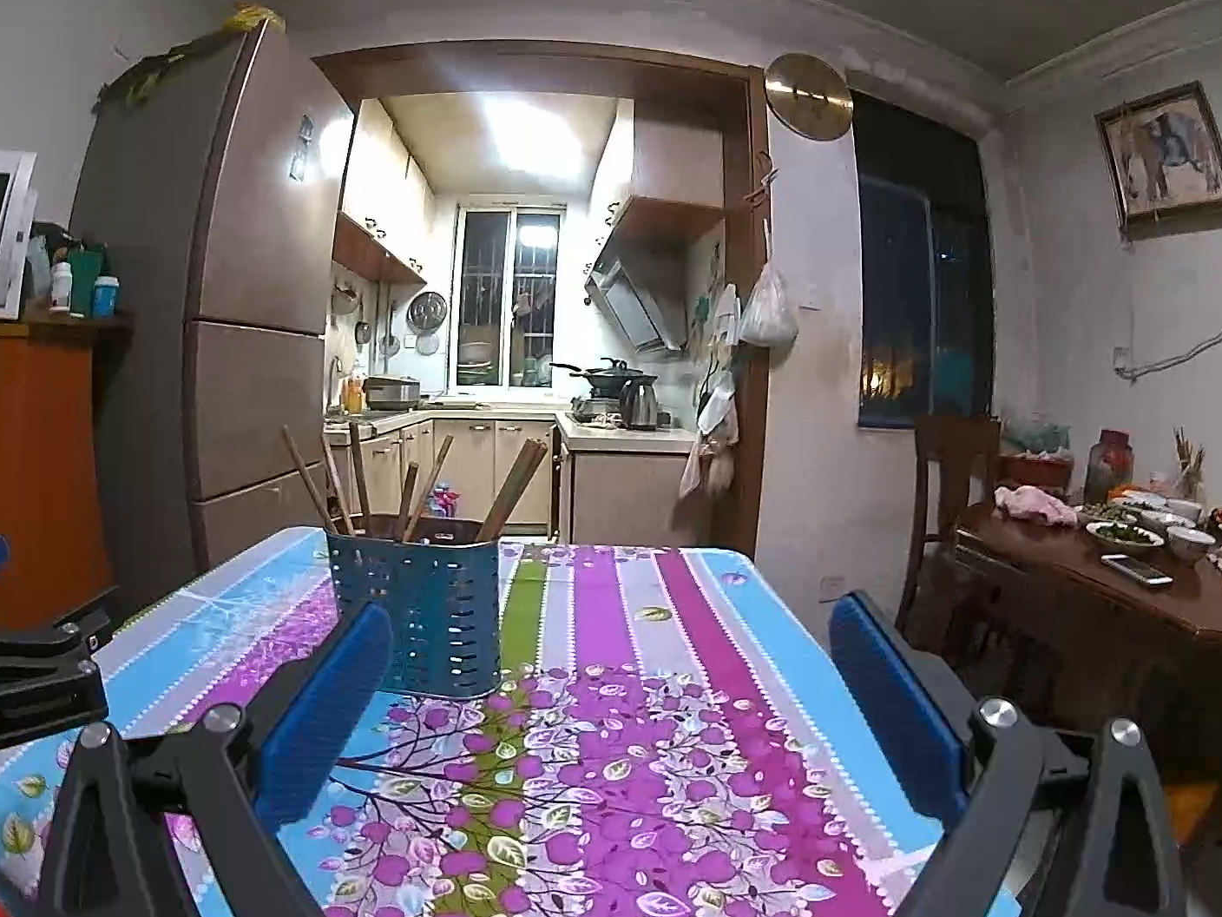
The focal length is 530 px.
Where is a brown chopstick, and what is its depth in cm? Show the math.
Position in the image: (533, 447)
Endpoints: (480, 542), (540, 439)
Apparent span = sqrt((540 - 480)^2 + (542 - 439)^2) = 119 px
Actual span ≈ 9.6 cm
Distance = focal length * actual span / apparent span = 530 * 9.6 / 119 = 42.8 cm
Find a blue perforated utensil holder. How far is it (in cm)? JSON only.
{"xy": [436, 592], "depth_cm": 39.2}
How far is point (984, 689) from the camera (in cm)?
138.3
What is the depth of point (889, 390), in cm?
175.1
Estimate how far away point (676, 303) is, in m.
2.48
